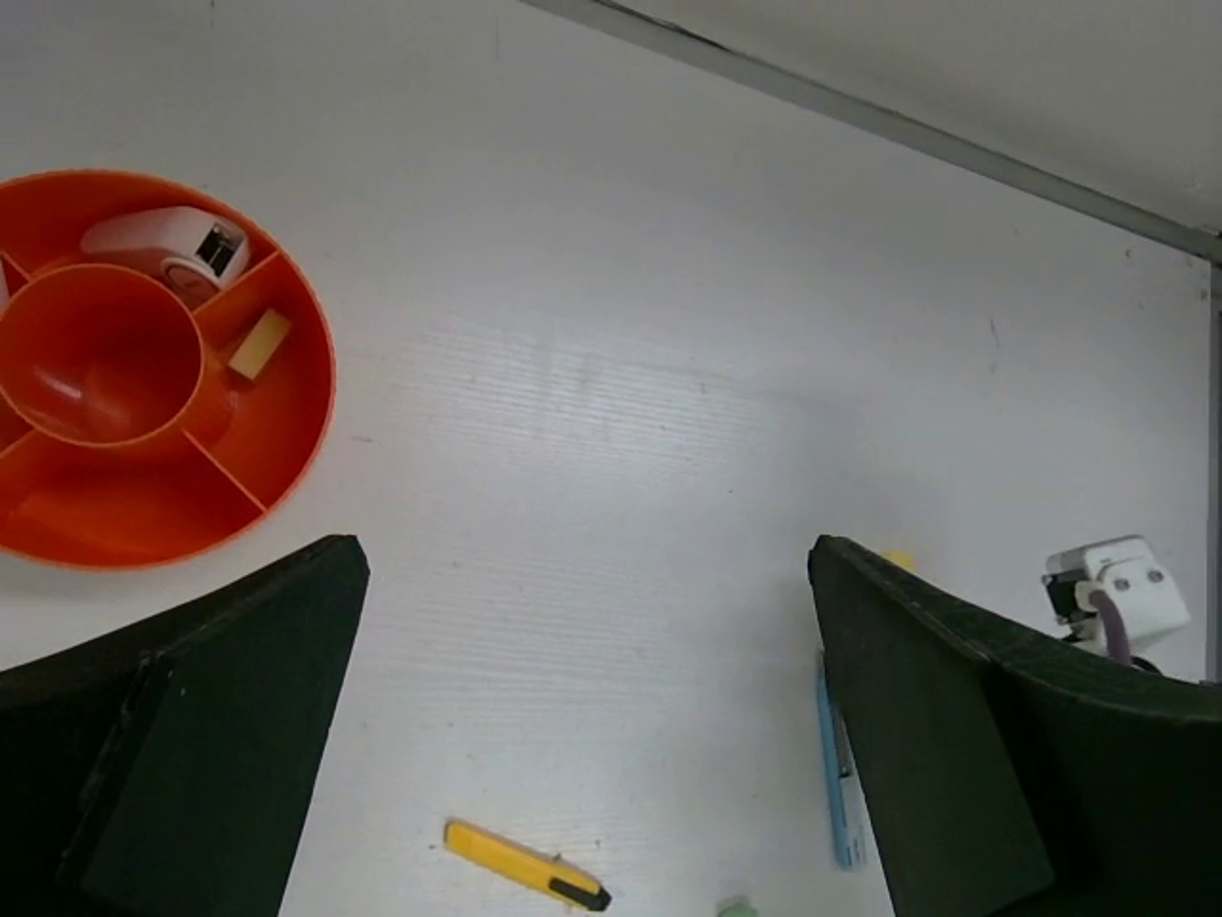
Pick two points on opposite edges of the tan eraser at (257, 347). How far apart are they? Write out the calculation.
True span ≈ 3.1 cm
Endpoints: (240, 373), (279, 314)
Apparent span = √((279 − 240)² + (373 − 314)²) = 71 px
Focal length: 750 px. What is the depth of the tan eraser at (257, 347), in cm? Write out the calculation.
Distance from the camera = focal length × true span / apparent span = 750 × 3.1 / 71 = 32.7 cm
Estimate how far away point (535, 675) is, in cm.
41.5
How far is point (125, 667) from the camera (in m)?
0.082
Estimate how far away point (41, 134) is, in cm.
34.4
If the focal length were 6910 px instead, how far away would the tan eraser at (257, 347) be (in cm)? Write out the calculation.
Distance from the camera = focal length × true span / apparent span = 6910 × 3.1 / 71 = 301.7 cm
